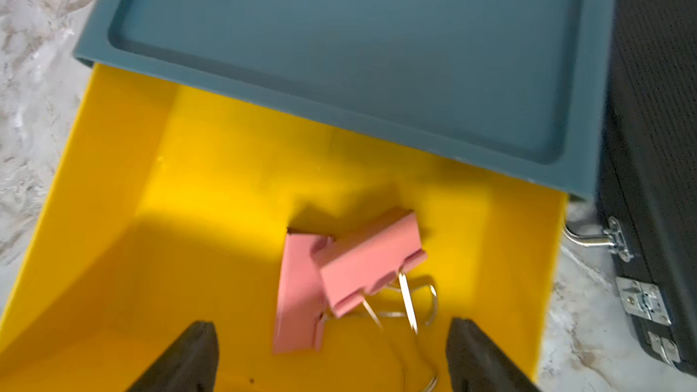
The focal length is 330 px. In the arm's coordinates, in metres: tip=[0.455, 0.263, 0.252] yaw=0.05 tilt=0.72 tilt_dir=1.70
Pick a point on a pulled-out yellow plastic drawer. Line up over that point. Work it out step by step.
Pulled-out yellow plastic drawer: at (111, 263)
Where the gripper would land: (344, 303)
Offset right in the picture ≈ -0.119 m
Offset up in the picture ≈ 0.013 m
Picture right, in the arm's axes = (cos(yaw), sin(yaw)) = (cos(0.05), sin(0.05)) = (0.999, 0.050)
Picture up, in the arm's axes = (-sin(yaw), cos(yaw)) = (-0.050, 0.999)
Move = offset right * picture right + offset up * picture up = -0.119 * (0.999, 0.050) + 0.013 * (-0.050, 0.999) = (-0.120, 0.007) m
New position = tip + move = (0.455, 0.263) + (-0.120, 0.007) = (0.335, 0.270) m
Length of the move = sqrt((-0.120)^2 + 0.007^2) = 0.120 m
Already lined up (within 0.02 m)? 0.120 >= 0.02, so no
